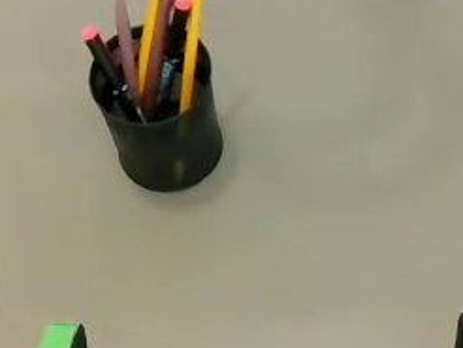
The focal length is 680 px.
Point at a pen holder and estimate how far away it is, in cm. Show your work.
Position in the image: (168, 153)
Edges: (111, 133), (216, 111)
Size in the image = √((216 - 111)² + (133 - 111)²) = 107 px
Actual size ≈ 7.4 cm
Depth = focal length · actual size / size in the image = 680 · 7.4 / 107 = 47.0 cm
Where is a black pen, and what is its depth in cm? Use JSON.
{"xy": [93, 38], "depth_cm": 43.7}
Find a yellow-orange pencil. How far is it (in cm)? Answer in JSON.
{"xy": [192, 31], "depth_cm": 44.8}
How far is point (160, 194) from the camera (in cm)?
50.8
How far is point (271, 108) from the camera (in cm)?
54.5
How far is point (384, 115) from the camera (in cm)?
54.0
